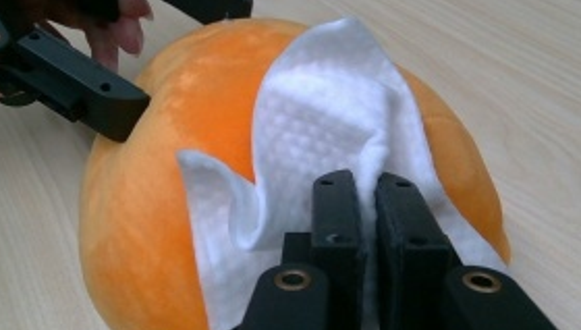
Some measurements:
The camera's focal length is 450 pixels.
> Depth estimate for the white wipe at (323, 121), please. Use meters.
0.114 meters
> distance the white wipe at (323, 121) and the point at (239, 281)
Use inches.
1.8 inches
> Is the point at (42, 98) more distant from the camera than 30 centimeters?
no
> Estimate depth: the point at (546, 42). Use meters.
0.248 meters
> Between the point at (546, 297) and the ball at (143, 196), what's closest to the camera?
the ball at (143, 196)
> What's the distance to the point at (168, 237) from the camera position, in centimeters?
10.3 centimeters
